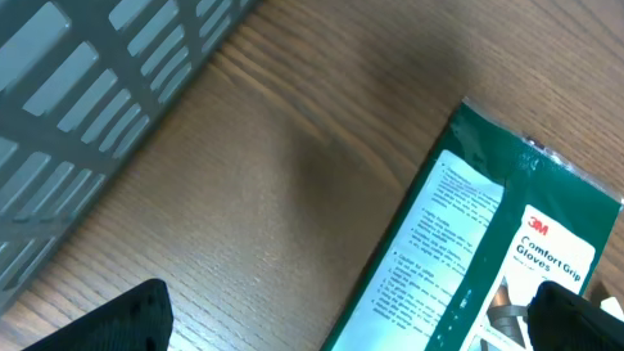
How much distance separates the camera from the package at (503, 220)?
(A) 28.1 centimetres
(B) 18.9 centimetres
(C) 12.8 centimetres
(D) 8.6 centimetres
(A) 28.1 centimetres
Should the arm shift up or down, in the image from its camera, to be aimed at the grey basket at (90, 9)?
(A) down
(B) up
(B) up
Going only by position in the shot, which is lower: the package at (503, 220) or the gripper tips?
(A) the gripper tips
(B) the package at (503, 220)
(A) the gripper tips
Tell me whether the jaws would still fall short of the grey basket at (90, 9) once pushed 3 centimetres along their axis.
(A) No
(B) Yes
(B) Yes
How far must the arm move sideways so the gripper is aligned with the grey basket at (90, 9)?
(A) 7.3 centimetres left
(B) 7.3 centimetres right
(A) 7.3 centimetres left
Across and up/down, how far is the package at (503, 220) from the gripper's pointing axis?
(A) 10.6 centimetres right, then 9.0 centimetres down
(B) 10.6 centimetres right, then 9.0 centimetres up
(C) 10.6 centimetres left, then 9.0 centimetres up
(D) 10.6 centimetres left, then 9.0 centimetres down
(A) 10.6 centimetres right, then 9.0 centimetres down
